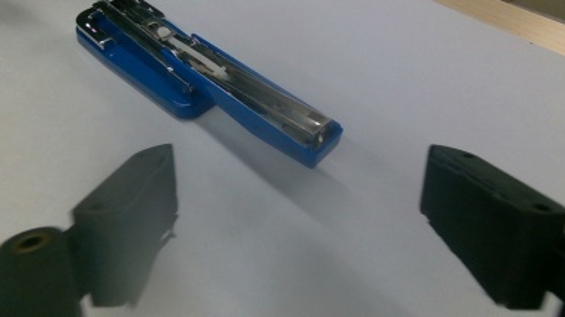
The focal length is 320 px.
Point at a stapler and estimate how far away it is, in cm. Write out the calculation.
Pixel: (188, 77)
Edges: (174, 116), (218, 48)
Apparent size = sqrt((218 - 174)^2 + (116 - 48)^2) = 81 px
Physical size ≈ 4.8 cm
Depth = focal length * physical size / apparent size = 320 * 4.8 / 81 = 19.0 cm
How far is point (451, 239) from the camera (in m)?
0.084
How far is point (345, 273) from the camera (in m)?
0.143
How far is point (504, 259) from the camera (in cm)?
6.9
